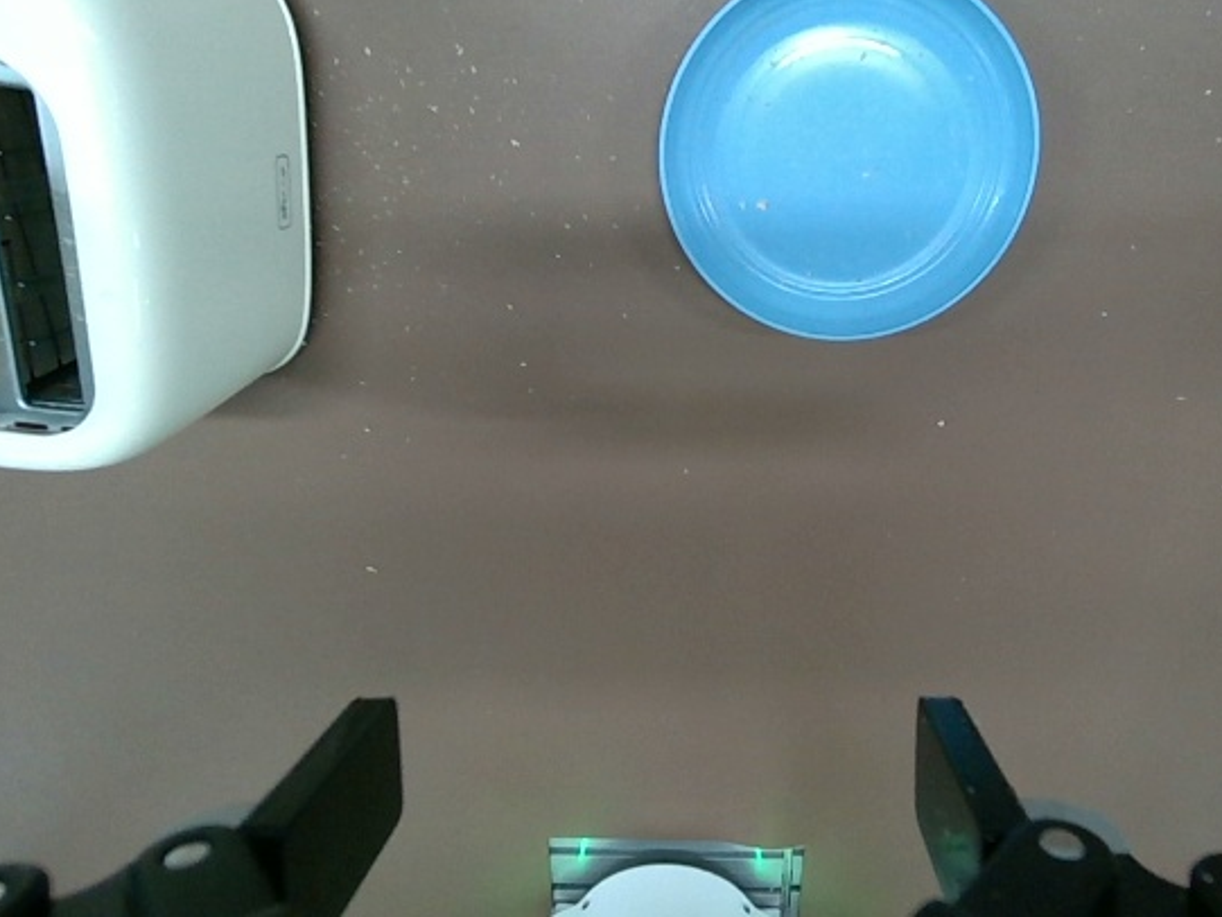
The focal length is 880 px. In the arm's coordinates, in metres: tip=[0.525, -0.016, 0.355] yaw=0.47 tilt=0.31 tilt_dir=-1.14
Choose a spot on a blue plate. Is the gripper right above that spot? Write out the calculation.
Blue plate: pixel (852, 127)
Spot straight below the gripper: (703, 257)
Gap right in the picture ≈ 0.082 m
Gap up in the picture ≈ 0.066 m
Picture right, in the arm's axes = (cos(yaw), sin(yaw)) = (cos(0.47), sin(0.47)) = (0.892, 0.453)
Picture up, in the arm's axes = (-sin(yaw), cos(yaw)) = (-0.453, 0.892)
Move = gap right × picture right + gap up × picture up = 0.082 × (0.892, 0.453) + 0.066 × (-0.453, 0.892) = (0.043, 0.096) m
New position = tip + move = (0.525, -0.016) + (0.043, 0.096) = (0.568, 0.080) m
Distance to move = √(0.043² + 0.096²) = 0.105 m
Lined up (within 0.02 m)? 0.105 ≥ 0.02, so no
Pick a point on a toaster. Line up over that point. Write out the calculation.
Toaster: pixel (150, 245)
Spot straight below the gripper: (703, 257)
Gap right in the picture ≈ -0.215 m
Gap up in the picture ≈ 0.044 m
Picture right, in the arm's axes = (cos(yaw), sin(yaw)) = (cos(0.47), sin(0.47)) = (0.892, 0.453)
Picture up, in the arm's axes = (-sin(yaw), cos(yaw)) = (-0.453, 0.892)
Move = gap right × picture right + gap up × picture up = -0.215 × (0.892, 0.453) + 0.044 × (-0.453, 0.892) = (-0.212, -0.058) m
New position = tip + move = (0.525, -0.016) + (-0.212, -0.058) = (0.313, -0.074) m
Distance to move = √((-0.212)² + (-0.058)²) = 0.220 m
Lined up before the move (within 0.02 m)? 0.220 ≥ 0.02, so no
